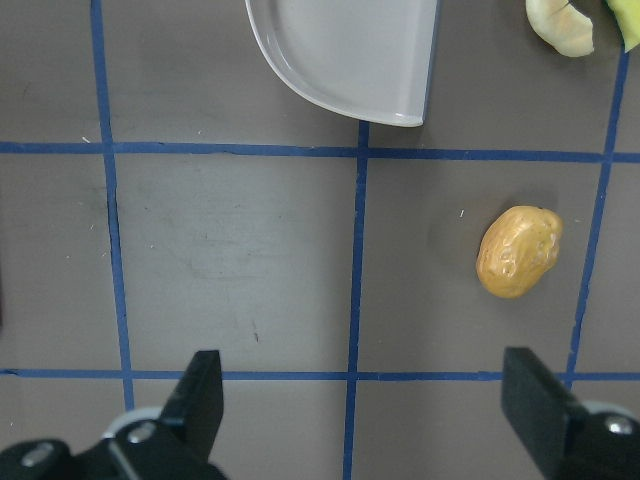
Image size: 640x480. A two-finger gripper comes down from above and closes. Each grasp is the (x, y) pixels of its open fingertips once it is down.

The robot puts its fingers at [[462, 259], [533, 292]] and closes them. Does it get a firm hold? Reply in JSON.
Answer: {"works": true}

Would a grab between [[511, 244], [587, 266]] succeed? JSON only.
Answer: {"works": false, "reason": "finger_hits_object"}

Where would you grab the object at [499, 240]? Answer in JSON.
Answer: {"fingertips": [[469, 245], [547, 276]]}

